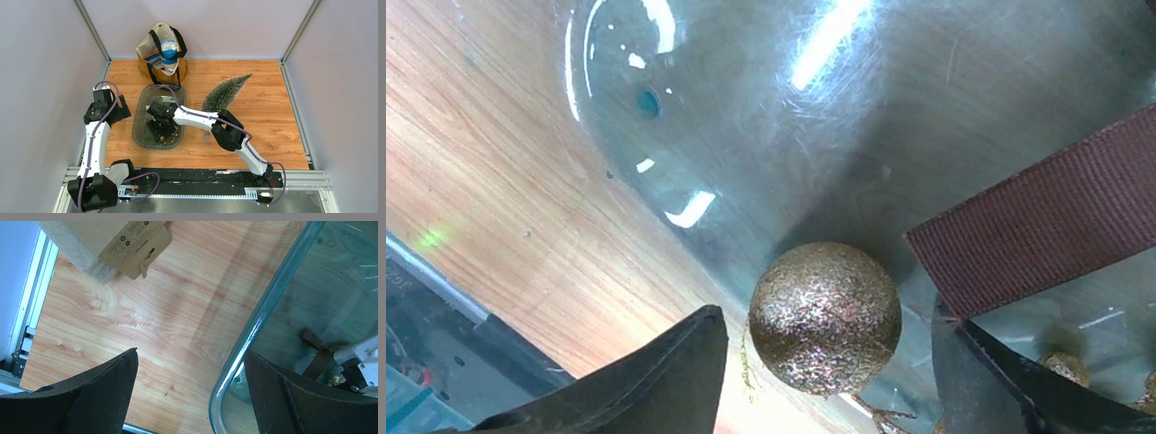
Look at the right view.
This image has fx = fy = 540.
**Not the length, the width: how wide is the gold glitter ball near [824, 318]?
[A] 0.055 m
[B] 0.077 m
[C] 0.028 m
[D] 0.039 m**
D

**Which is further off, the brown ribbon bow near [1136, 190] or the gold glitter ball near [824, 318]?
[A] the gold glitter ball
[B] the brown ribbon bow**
A

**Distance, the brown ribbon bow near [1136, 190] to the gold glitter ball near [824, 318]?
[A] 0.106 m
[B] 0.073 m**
B

